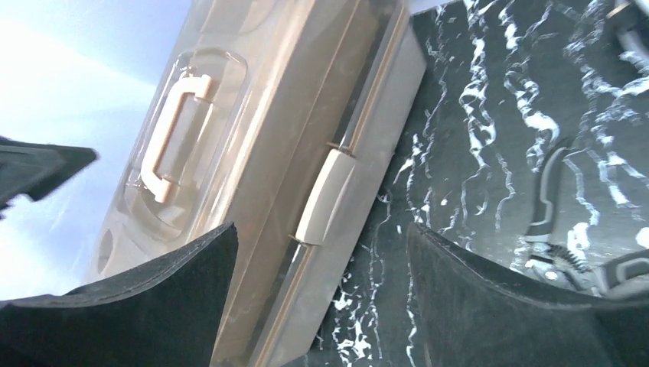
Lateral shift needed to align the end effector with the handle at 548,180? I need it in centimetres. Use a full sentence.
Laterally, the handle at 548,180 lies away from the gripper tips by 21.3 centimetres to the right.
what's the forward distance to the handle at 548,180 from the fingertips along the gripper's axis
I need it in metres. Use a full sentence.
For the fingertips to be even with the handle at 548,180, the arm must advance 0.119 metres.
